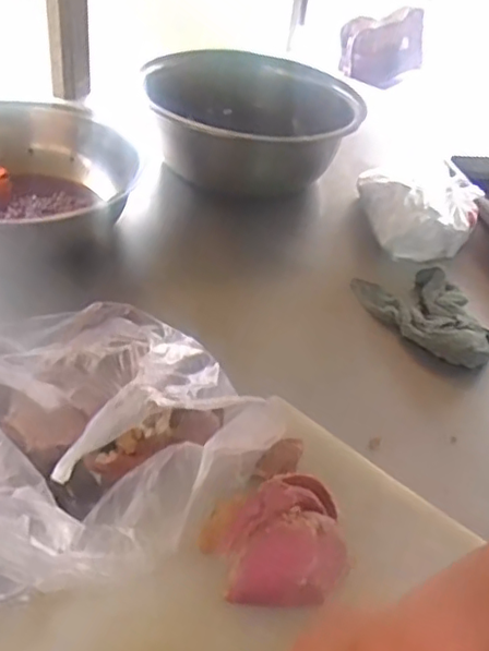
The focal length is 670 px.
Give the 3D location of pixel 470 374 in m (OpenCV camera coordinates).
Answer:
(0.292, 0.063, 0.858)

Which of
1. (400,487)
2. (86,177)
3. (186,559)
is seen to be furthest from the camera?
(86,177)

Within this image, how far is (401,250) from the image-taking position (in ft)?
3.468

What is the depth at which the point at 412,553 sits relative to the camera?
0.623 metres

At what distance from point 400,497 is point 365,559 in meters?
0.103

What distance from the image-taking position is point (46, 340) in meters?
0.693

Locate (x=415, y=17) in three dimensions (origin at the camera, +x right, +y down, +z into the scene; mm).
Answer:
(546, -985, 2097)

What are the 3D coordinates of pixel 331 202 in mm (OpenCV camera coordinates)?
(162, -231, 1237)

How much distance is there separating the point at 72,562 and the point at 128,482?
0.144 m

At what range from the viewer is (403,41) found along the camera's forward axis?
2103mm

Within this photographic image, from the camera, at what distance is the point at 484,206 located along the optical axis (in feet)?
3.717

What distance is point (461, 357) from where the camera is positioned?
860 millimetres

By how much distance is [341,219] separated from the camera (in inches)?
47.52

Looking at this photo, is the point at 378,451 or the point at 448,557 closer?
the point at 448,557

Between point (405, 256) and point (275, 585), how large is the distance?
636 millimetres

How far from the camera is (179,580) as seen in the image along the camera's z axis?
586 mm

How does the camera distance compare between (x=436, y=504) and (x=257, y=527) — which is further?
(x=436, y=504)

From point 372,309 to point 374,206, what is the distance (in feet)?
0.684

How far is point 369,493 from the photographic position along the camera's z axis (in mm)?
669

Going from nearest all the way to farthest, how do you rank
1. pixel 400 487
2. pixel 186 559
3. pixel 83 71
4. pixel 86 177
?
pixel 186 559 < pixel 400 487 < pixel 86 177 < pixel 83 71

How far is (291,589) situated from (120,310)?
33.3 centimetres

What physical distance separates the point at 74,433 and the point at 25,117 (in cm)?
66.4
